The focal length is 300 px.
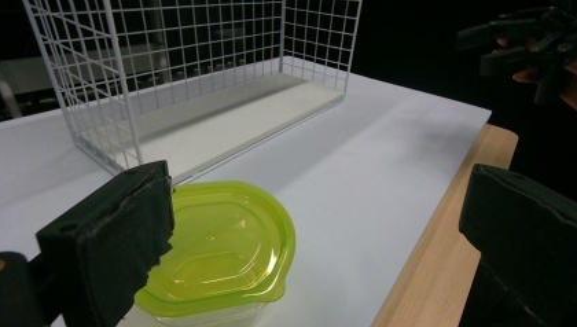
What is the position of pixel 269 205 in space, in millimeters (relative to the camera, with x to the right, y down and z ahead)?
(-13, 29, 208)

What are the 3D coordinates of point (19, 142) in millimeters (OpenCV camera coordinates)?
(-321, -26, 354)

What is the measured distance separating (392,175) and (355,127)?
0.128m

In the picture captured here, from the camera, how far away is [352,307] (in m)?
0.216

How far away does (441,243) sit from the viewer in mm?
293

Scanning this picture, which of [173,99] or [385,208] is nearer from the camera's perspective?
[385,208]

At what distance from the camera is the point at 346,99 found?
1.854ft

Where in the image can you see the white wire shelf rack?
[197, 74]

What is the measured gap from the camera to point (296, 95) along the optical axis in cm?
52.3

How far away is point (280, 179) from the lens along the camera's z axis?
1.111ft

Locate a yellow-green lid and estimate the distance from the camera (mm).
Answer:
(220, 256), 172 mm

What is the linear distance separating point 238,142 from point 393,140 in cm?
22.8

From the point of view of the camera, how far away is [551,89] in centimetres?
35.7

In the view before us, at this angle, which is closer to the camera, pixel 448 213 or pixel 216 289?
pixel 216 289

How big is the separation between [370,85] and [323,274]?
505mm

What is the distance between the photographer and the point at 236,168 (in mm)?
348

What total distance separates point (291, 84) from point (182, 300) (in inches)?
18.63

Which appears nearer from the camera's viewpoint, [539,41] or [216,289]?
[216,289]

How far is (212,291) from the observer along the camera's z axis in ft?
0.510
